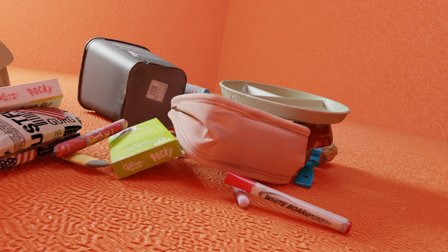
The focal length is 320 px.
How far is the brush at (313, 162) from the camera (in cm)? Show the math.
Edge pixels: (333, 143), (299, 185)
Actual span across the view: about 10.2 cm
Apparent span = sqrt((333 - 299)^2 + (185 - 143)^2) = 54 px
Depth = focal length * actual span / apparent span = 320 * 10.2 / 54 = 60.4 cm
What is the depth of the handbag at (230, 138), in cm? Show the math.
Edge pixels: (168, 116), (304, 157)
Actual span across the view: about 22.9 cm
Apparent span = sqrt((304 - 168)^2 + (157 - 116)^2) = 142 px
Depth = focal length * actual span / apparent span = 320 * 22.9 / 142 = 51.6 cm
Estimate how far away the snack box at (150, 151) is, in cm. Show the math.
Edge pixels: (110, 162), (175, 137)
Actual span across the view: about 10.0 cm
Apparent span = sqrt((175 - 110)^2 + (162 - 137)^2) = 70 px
Depth = focal length * actual span / apparent span = 320 * 10.0 / 70 = 45.7 cm
